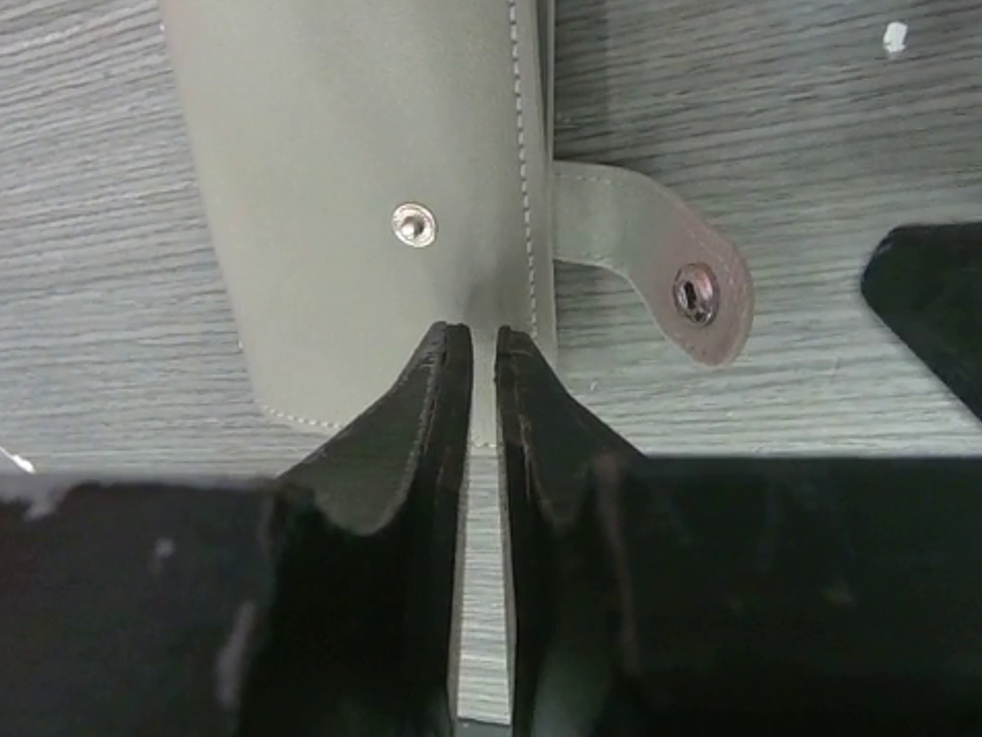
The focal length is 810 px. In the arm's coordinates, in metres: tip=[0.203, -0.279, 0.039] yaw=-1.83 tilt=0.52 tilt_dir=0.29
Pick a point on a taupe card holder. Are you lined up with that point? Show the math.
Taupe card holder: pixel (365, 68)
Going straight down, the gripper lands at: (518, 286)
Gap right in the image ≈ -0.023 m
Gap up in the image ≈ 0.050 m
Image right, in the arm's axes = (cos(yaw), sin(yaw)) = (cos(-1.83), sin(-1.83)) = (-0.256, -0.967)
Image up, in the arm's axes = (-sin(yaw), cos(yaw)) = (0.967, -0.256)
Move = gap right × image right + gap up × image up = -0.023 × (-0.256, -0.967) + 0.050 × (0.967, -0.256) = (0.054, 0.009) m
New position = tip + move = (0.203, -0.279) + (0.054, 0.009) = (0.257, -0.270) m
Distance to move = √(0.054² + 0.009²) = 0.055 m
Lined up (within 0.02 m)? 0.055 ≥ 0.02, so no
